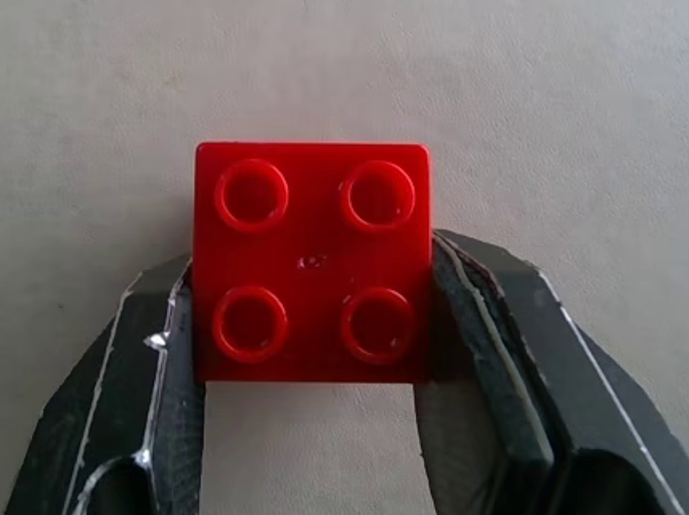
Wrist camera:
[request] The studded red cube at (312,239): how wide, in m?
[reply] ~0.031 m
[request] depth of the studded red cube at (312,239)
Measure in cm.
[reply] ~8.3 cm
